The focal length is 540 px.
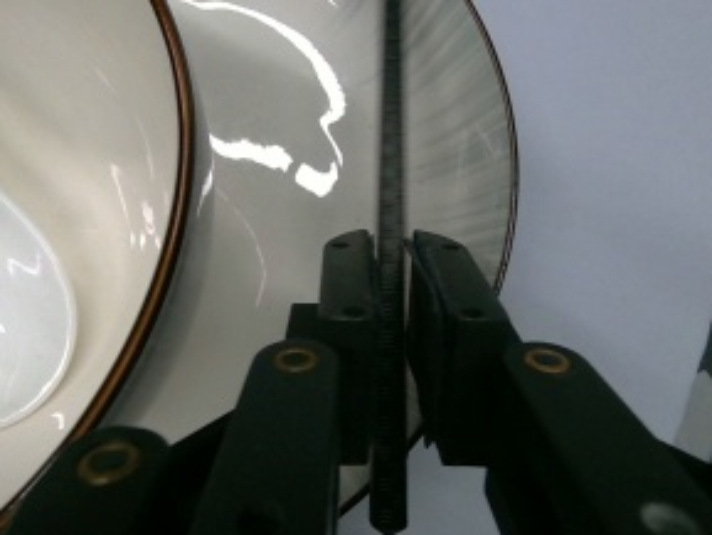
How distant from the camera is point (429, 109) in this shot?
0.400ft

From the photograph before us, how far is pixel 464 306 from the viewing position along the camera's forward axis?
78 millimetres

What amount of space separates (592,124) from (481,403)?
10.7 centimetres

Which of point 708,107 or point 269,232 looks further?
point 708,107

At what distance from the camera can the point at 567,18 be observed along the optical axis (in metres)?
0.160

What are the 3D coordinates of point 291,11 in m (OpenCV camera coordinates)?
(-0.017, -0.069, 0.141)

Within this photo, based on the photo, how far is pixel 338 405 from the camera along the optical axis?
0.066 metres

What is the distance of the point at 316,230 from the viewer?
13.6 cm

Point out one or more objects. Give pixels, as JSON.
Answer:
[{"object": "chopstick", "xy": [390, 109]}]

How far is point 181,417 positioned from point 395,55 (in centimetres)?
9.9

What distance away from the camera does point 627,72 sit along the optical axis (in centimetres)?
15.7

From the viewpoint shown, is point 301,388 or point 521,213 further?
point 521,213

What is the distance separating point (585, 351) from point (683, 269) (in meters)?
0.036

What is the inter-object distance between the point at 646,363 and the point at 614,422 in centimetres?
9.1

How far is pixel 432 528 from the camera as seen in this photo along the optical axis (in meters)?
0.129

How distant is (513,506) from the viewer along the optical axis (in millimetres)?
70

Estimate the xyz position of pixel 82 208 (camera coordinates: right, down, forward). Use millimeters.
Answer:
(-63, -14, 121)
